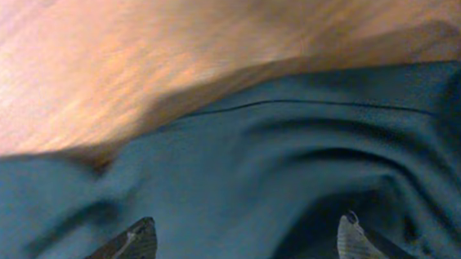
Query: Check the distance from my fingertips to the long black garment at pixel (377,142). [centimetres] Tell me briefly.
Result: About 8.8 centimeters.
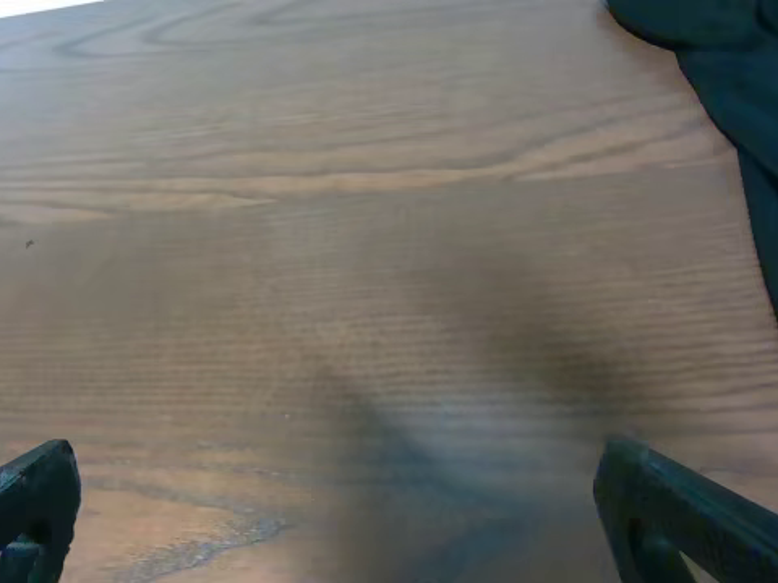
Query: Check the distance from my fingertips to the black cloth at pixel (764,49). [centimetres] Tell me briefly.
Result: About 37.0 centimeters.
